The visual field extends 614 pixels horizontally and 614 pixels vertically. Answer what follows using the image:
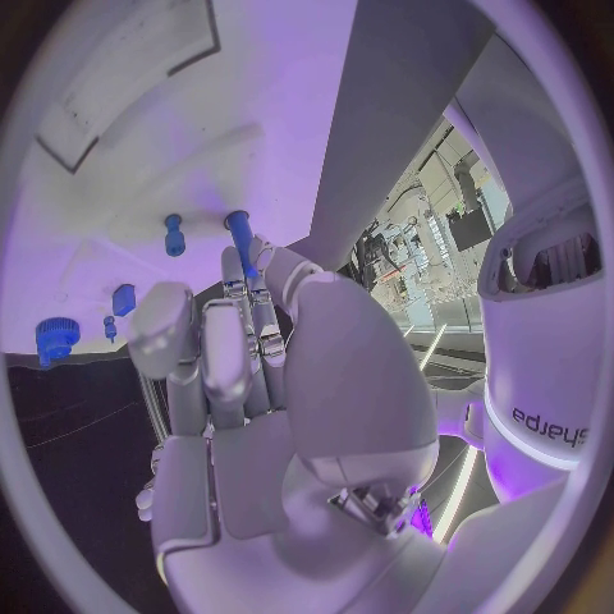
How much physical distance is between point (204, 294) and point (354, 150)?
0.25 meters

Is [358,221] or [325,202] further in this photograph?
[358,221]

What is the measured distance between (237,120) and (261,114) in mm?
14

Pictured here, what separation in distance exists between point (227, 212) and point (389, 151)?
0.576 feet

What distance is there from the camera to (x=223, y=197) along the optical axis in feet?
0.35

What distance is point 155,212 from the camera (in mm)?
81

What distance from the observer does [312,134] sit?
9.9cm

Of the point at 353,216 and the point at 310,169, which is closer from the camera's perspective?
the point at 310,169

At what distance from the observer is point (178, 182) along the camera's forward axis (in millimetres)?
76

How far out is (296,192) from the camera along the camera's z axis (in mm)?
150

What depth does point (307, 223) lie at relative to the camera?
0.22 metres

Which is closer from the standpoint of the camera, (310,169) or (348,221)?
(310,169)

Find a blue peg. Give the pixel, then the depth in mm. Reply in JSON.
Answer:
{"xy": [239, 237], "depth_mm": 123}

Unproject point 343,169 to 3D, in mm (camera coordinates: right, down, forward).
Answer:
(42, -109, 149)

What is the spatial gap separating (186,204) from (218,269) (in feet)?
0.36

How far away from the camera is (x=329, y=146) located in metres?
0.12

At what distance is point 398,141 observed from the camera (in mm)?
134

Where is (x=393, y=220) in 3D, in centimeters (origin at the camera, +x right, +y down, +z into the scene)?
(146.1, -108.8, 238.7)
